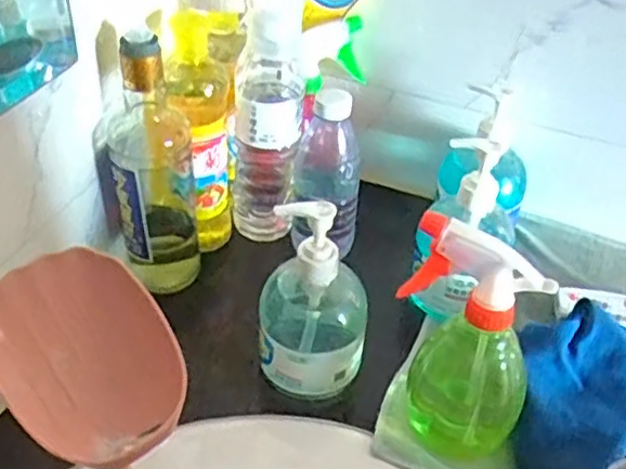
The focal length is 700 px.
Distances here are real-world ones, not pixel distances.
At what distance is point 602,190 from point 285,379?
387 mm

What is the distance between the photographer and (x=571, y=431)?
1.700ft

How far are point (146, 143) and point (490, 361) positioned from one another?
1.073ft

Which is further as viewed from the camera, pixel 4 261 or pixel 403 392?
pixel 403 392

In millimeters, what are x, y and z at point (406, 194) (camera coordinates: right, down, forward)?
(104, -44, 774)

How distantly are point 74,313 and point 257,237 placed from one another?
12.72 inches

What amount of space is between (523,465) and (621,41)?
0.378 meters

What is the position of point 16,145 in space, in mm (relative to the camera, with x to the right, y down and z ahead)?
(-203, -61, 478)

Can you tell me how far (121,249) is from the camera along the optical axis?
607mm

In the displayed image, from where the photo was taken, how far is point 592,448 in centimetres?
51.3

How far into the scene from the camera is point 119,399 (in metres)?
0.386

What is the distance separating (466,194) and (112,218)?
0.978ft

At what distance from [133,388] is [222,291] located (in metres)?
0.334

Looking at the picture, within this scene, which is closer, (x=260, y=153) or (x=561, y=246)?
(x=260, y=153)

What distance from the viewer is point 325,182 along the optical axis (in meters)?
0.621

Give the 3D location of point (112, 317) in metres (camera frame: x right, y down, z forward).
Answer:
(-0.113, 0.047, 0.394)

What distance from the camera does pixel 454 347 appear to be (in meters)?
0.480

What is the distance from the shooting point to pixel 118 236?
0.604 m

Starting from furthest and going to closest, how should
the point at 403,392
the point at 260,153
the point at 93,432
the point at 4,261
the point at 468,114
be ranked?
1. the point at 468,114
2. the point at 260,153
3. the point at 403,392
4. the point at 4,261
5. the point at 93,432

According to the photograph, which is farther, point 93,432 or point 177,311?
point 177,311

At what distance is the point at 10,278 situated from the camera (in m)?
0.374

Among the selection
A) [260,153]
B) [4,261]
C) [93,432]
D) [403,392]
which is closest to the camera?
[93,432]

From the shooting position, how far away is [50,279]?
38.3cm
